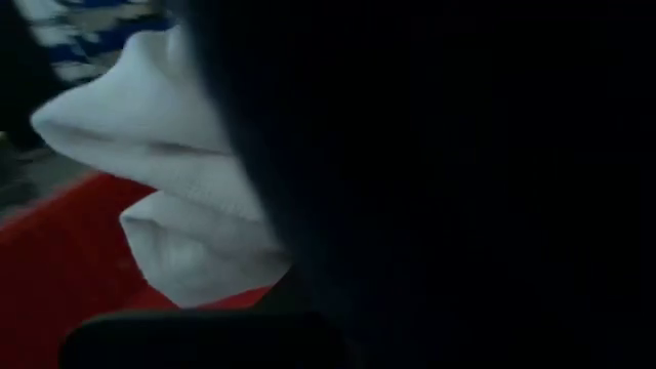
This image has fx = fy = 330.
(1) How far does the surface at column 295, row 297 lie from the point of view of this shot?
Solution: ~0.063 m
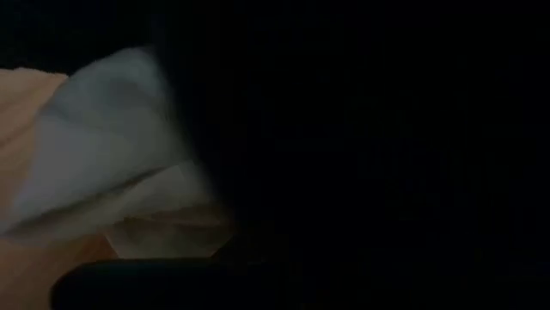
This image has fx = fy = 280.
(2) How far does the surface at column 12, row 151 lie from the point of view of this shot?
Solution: ~0.158 m
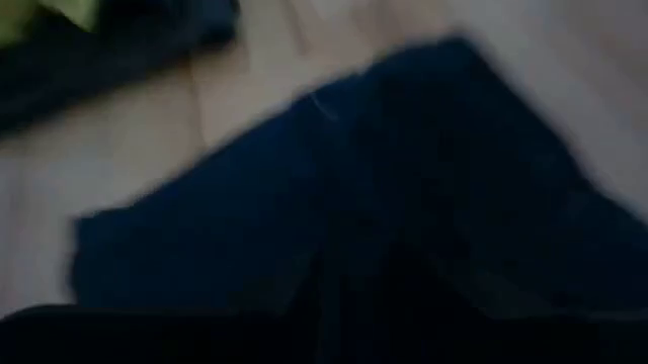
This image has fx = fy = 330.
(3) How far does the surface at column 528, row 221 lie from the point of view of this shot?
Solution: ~0.136 m
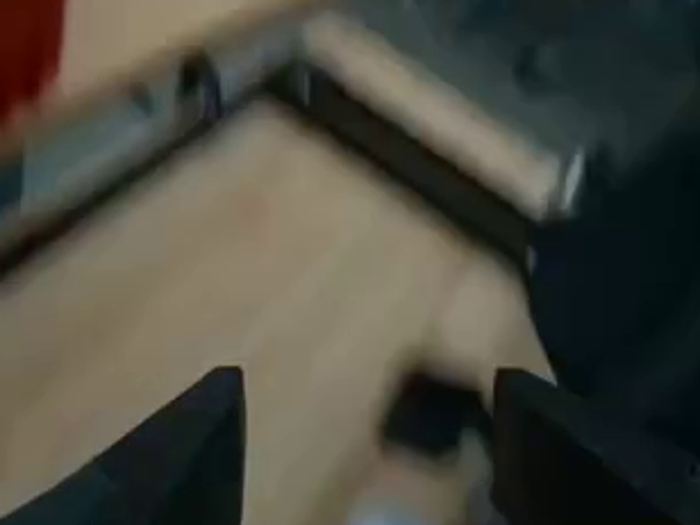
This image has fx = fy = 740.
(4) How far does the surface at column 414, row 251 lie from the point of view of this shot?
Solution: ~0.647 m
